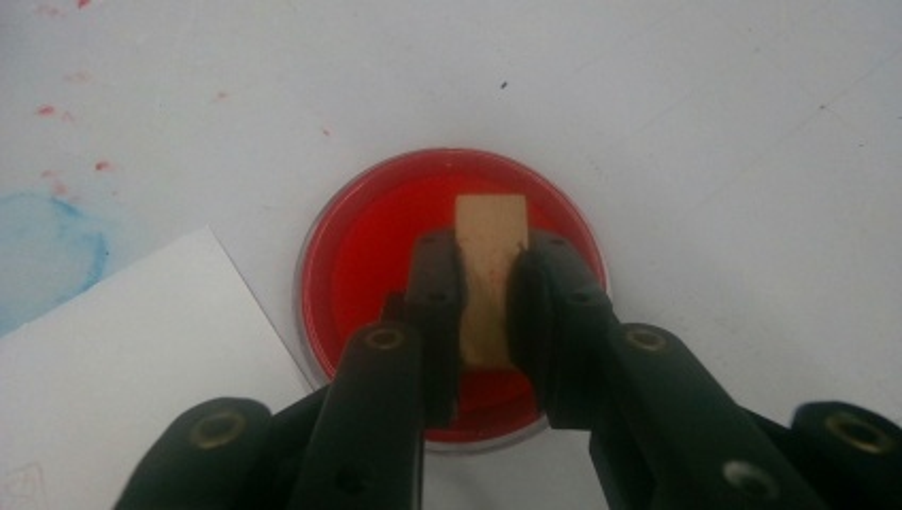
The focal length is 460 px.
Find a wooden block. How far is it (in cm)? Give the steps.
Location: (490, 215)
Edges: (491, 196), (491, 368)
Span in the image = 368 − 196 = 172 px
True span ≈ 3.5 cm
Distance = focal length × true span / span in the image = 460 × 3.5 / 172 = 9.4 cm
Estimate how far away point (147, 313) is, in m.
0.124
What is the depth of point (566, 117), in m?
0.153
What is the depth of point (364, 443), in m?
0.053
